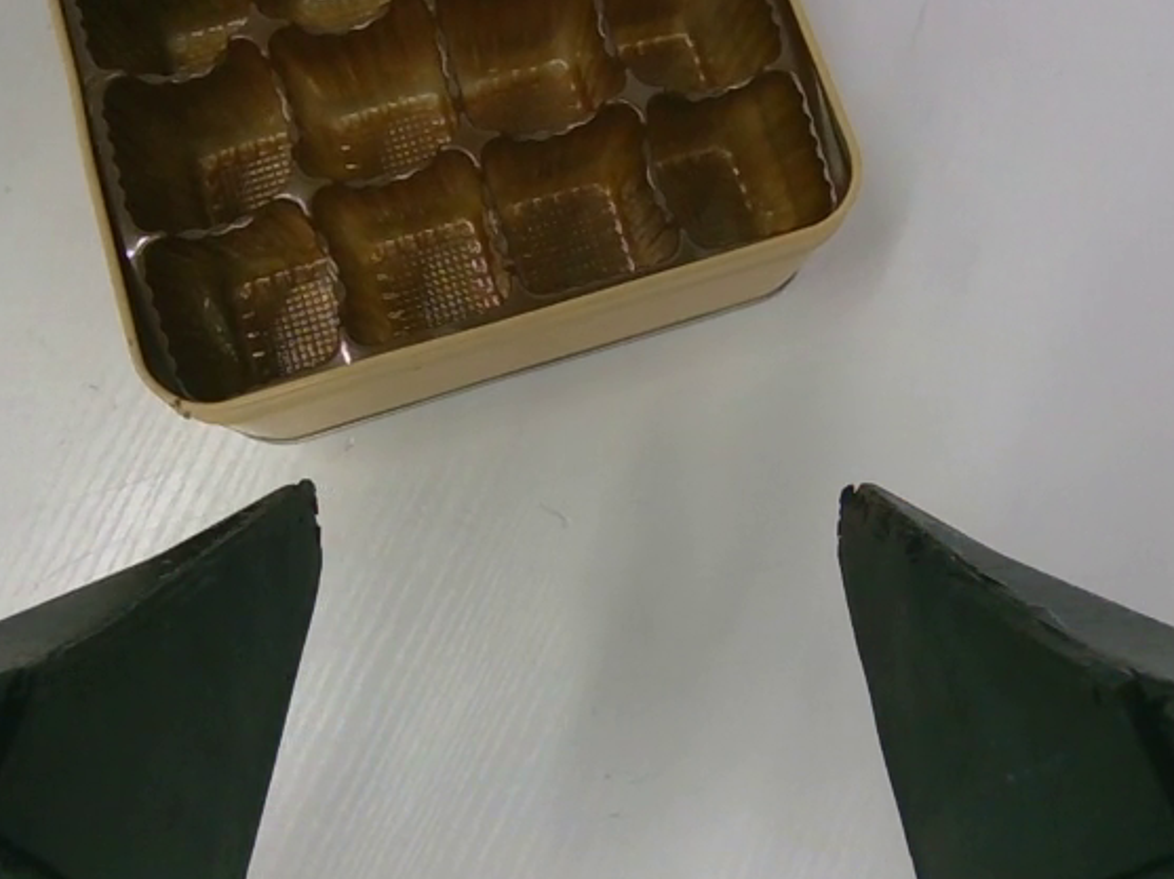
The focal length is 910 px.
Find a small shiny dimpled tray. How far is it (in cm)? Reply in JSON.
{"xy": [468, 138], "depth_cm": 22.2}
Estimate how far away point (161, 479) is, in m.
0.263
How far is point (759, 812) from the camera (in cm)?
25.6
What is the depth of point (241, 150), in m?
0.269
